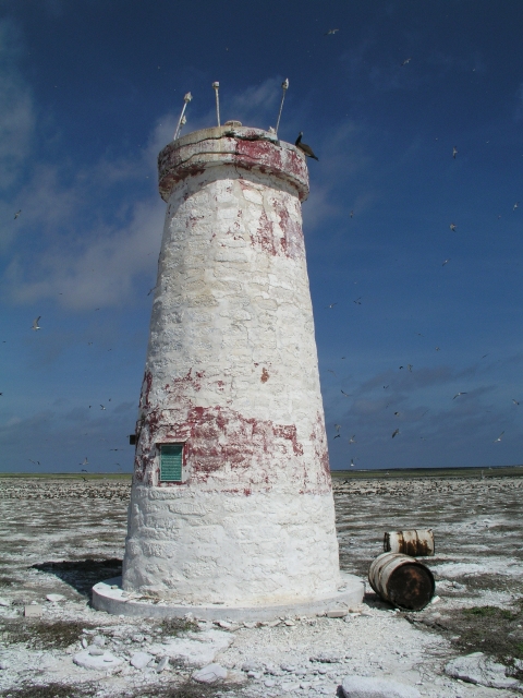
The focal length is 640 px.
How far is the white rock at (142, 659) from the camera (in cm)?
669.5
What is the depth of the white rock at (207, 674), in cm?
631.2
